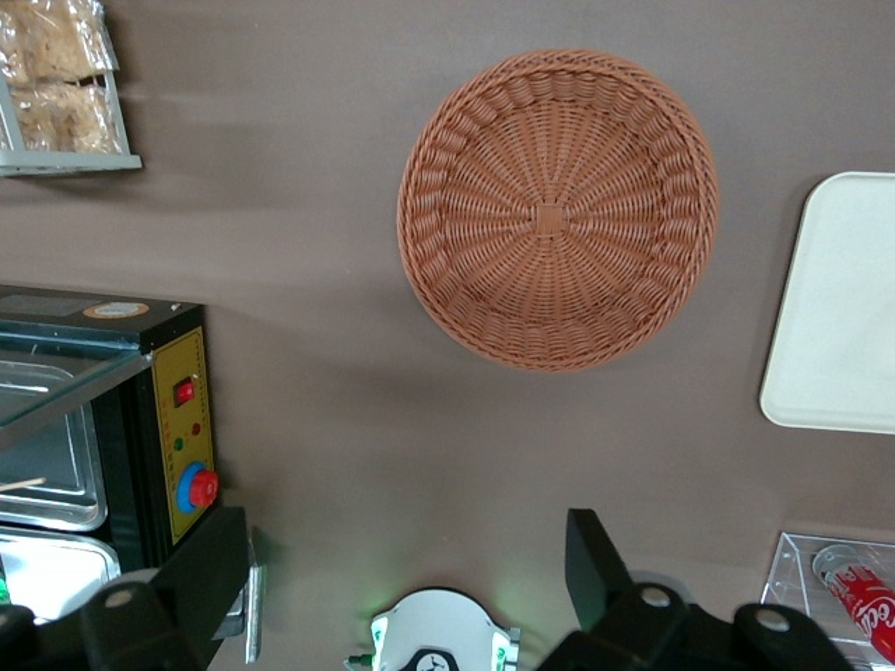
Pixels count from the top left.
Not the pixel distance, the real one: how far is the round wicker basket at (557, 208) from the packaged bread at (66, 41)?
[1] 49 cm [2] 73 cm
[1] 49 cm
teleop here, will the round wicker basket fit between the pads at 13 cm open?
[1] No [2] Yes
[1] No
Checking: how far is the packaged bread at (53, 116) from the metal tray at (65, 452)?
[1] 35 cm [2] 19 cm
[1] 35 cm
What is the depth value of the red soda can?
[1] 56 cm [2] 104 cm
[1] 56 cm
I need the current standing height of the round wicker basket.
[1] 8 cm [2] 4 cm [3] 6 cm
[3] 6 cm
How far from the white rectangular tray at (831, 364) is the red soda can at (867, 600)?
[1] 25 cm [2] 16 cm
[1] 25 cm
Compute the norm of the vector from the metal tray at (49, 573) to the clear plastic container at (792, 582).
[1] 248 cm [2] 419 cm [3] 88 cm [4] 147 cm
[3] 88 cm
